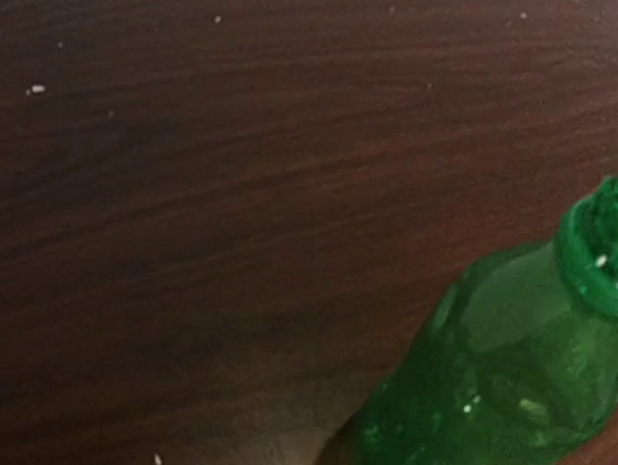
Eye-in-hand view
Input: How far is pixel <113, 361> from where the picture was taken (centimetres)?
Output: 23.5 cm
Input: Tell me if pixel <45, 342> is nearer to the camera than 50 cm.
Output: yes
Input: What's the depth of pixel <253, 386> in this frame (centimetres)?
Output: 24.1 cm
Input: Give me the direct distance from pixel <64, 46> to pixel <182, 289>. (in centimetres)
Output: 20.7 cm
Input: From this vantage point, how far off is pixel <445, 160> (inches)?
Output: 13.7 in
